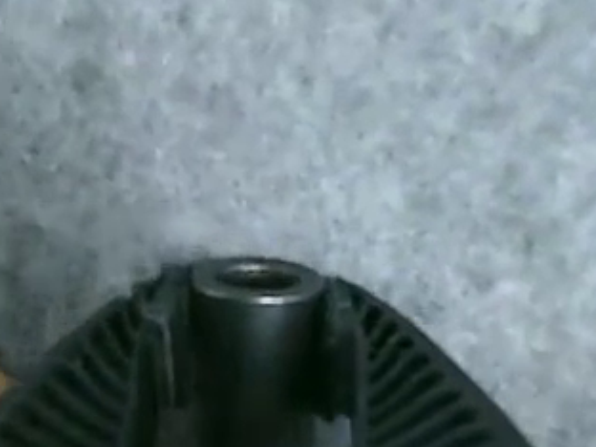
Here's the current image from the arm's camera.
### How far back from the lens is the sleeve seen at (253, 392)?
0.124 meters.

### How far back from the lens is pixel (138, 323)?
0.117 meters.

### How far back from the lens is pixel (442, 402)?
0.102 meters.

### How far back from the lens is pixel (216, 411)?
0.126 meters.

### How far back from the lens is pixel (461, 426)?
0.098 meters.

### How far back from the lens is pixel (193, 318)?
0.125 meters.

